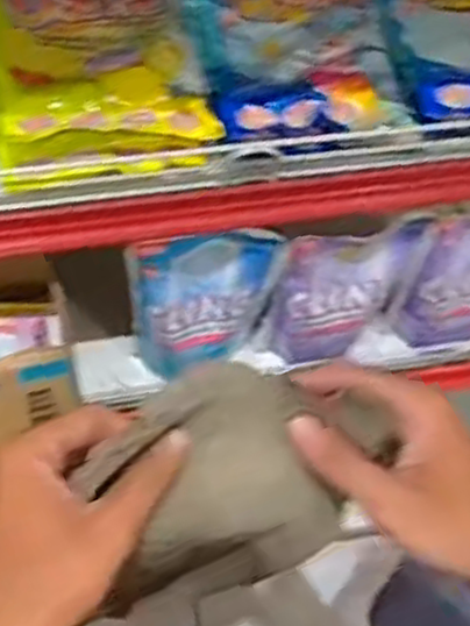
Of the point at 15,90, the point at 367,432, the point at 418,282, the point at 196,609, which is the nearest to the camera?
the point at 367,432

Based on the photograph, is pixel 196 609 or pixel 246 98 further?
pixel 196 609

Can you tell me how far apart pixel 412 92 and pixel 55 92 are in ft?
0.828

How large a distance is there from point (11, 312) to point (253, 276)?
21.1cm

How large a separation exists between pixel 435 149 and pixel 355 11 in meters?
0.116

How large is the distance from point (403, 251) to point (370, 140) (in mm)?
146

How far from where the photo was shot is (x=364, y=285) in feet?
2.379

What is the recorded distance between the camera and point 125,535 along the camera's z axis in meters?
0.385

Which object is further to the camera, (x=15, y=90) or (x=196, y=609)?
(x=196, y=609)

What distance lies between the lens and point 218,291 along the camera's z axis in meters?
0.701

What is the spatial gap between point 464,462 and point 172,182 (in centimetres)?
27.2

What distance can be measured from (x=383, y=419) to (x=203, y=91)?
264mm

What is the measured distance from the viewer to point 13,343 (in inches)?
26.95

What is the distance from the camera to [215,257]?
2.220 ft

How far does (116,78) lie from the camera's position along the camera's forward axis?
55.5 centimetres

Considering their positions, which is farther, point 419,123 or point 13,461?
point 419,123

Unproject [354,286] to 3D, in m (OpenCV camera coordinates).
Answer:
(0.098, -0.023, 0.726)

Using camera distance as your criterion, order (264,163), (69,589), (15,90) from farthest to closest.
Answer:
1. (264,163)
2. (15,90)
3. (69,589)

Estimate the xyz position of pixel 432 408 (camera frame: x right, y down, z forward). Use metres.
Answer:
(0.094, 0.046, 0.427)

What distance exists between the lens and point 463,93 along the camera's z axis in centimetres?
60.0

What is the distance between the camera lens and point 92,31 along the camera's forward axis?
0.590m

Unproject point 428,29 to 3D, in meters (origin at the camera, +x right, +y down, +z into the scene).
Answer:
(0.139, -0.207, 0.629)

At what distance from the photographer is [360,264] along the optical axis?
2.333 feet
